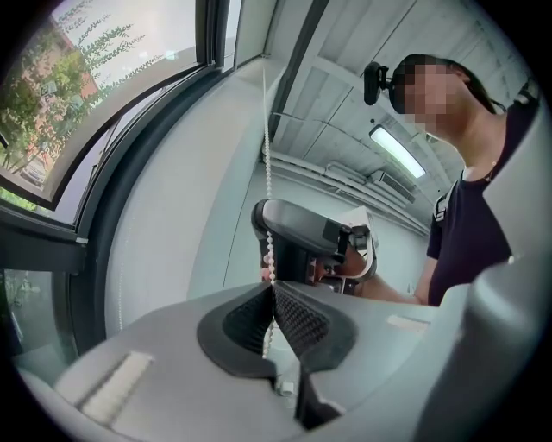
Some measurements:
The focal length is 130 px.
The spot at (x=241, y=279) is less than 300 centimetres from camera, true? Yep.
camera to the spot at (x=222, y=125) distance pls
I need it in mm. Somewhere near 324 millimetres.
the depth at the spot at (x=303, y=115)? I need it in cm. About 135.1 centimetres from the camera.
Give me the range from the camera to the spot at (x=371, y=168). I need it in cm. I'd say 185.2 centimetres.
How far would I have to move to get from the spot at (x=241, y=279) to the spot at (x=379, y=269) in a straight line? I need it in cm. Roughly 271.5 centimetres in a straight line.
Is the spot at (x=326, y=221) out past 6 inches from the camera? Nope.
